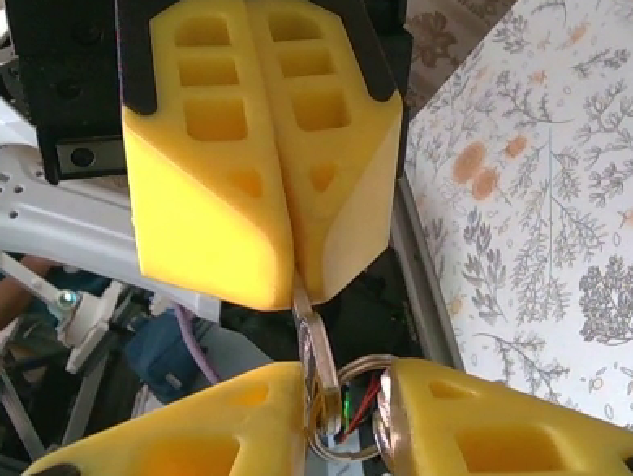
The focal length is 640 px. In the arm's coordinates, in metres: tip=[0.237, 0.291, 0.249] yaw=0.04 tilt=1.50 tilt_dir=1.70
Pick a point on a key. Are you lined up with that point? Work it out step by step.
Key: pixel (310, 330)
Going straight down, the gripper lands: below the picture
Error right in the picture: about 0.002 m
Error up in the picture: about 0.006 m
Picture right, in the arm's axes = (cos(yaw), sin(yaw)) = (cos(0.04), sin(0.04)) = (0.999, 0.040)
Picture up, in the arm's axes = (-sin(yaw), cos(yaw)) = (-0.040, 0.999)
Move = error right * picture right + error up * picture up = 0.002 * (0.999, 0.040) + 0.006 * (-0.040, 0.999) = (0.002, 0.006) m
New position = tip + move = (0.237, 0.291) + (0.002, 0.006) = (0.239, 0.297) m
Length of the move = sqrt(0.002^2 + 0.006^2) = 0.006 m
Lined up (within 0.02 m)? 0.006 < 0.02, so yes
